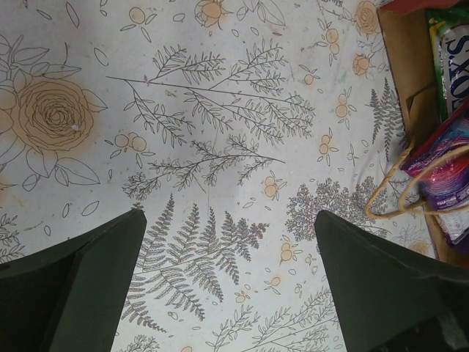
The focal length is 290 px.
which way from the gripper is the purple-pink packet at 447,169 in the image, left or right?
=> Right.
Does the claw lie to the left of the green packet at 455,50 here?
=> Yep.
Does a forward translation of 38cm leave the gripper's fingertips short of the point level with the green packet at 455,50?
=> Nope.
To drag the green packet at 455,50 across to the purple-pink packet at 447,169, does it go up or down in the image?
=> Down.
